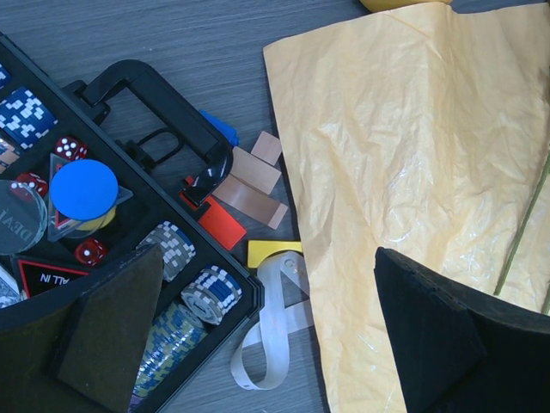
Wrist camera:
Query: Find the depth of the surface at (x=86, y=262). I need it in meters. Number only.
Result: 0.290
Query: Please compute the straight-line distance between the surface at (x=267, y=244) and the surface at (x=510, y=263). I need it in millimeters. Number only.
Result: 257
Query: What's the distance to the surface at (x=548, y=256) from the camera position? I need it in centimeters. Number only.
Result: 38.6
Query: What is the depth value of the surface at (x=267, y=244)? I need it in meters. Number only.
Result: 0.338
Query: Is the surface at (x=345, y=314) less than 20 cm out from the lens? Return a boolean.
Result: False
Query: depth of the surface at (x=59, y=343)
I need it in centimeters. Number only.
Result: 7.8
